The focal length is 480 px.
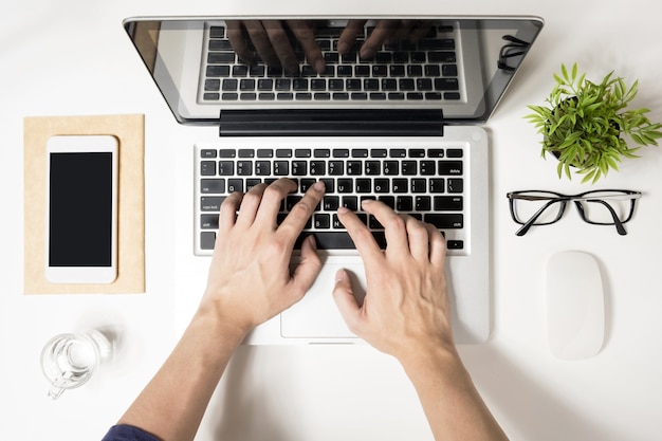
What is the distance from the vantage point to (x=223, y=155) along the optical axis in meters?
0.75

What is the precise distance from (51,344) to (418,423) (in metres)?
0.59

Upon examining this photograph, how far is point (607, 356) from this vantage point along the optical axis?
76cm

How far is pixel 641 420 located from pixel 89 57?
1073mm

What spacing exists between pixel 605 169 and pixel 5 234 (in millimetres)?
946

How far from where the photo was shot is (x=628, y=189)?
77 cm

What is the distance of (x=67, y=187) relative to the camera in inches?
30.6

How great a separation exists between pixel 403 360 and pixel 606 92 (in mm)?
478

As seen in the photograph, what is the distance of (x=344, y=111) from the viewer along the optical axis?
72cm

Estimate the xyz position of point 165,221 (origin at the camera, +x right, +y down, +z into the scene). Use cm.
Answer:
(-27, 0, 78)

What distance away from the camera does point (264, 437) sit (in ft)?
2.54

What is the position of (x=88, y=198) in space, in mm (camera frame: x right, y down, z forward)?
(-393, -36, 775)

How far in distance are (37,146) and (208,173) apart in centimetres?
30

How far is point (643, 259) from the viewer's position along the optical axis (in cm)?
77

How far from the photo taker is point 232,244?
0.73 m

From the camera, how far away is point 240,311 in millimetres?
730

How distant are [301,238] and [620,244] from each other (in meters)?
0.51

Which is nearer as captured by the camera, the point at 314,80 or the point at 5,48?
the point at 314,80

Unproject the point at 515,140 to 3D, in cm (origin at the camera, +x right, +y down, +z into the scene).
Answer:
(30, -13, 77)
